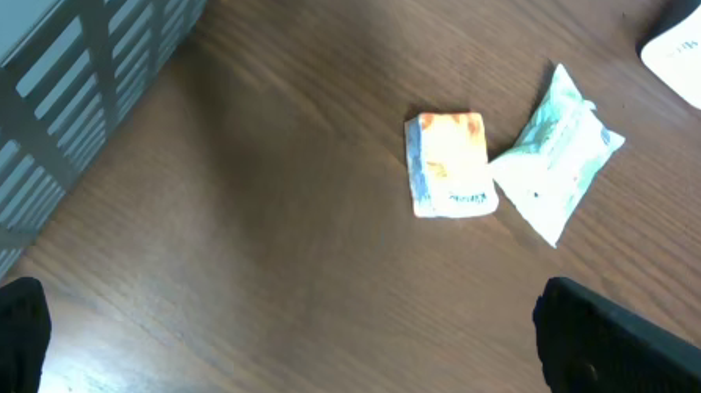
What lateral offset separates the grey slatted basket at (121, 32) from the gripper's fingertips? left: 63 millimetres
how much further forward from the jaw tips to the grey slatted basket at (121, 32) ~120 millimetres
wrist cam: the grey slatted basket at (121, 32) above or below the jaws' center line, how far up: 20 millimetres
